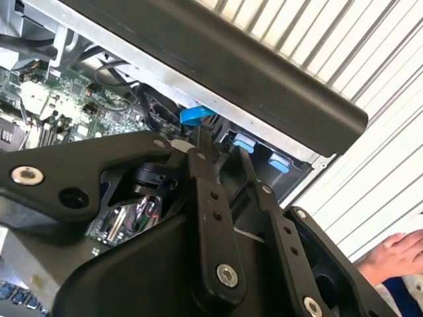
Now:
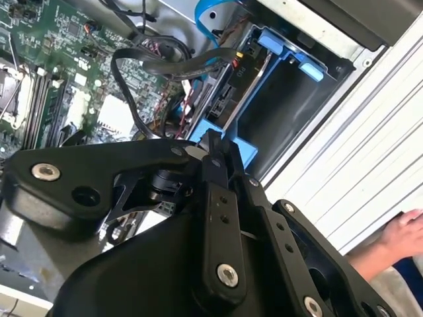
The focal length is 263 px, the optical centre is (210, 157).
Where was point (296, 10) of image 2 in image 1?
[262, 128]
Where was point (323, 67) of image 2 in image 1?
[289, 160]
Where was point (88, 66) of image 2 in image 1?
[90, 120]
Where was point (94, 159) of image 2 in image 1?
on the gripper
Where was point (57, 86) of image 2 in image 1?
[61, 138]
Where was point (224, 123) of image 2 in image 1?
hidden
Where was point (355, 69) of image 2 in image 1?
[313, 169]
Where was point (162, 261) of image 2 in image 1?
on the gripper
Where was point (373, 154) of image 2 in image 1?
[352, 194]
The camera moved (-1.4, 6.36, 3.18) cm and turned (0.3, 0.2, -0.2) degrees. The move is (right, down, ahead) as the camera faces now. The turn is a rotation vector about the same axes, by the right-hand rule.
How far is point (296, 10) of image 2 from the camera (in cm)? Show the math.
In image 1: (262, 128)
Lens distortion: small
With the camera's turn undone = (262, 128) rotated by (-0.3, -0.2, 0.2) degrees = (261, 130)
Parallax in y = 130 − 10 = 120 px
Pixels from centre = 130 − 157 = -27 px
Depth = (focal length × move down − pixels from centre × move ahead) / parallax = (263 × 6.36 − (-27) × 3.18) / 120 = (1672.68 − (-85.86)) / 120 = 1758.54 / 120 = 14.7 cm
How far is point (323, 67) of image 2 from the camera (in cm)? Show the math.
In image 1: (289, 160)
Lens distortion: small
With the camera's turn undone = (289, 160) rotated by (-0.3, -0.2, 0.2) degrees = (288, 162)
Parallax in y = 162 − 67 = 95 px
Pixels from centre = 162 − 157 = 5 px
Depth = (focal length × move down − pixels from centre × move ahead) / parallax = (263 × 6.36 − 5 × 3.18) / 95 = (1672.68 − 15.9) / 95 = 1656.78 / 95 = 17.4 cm
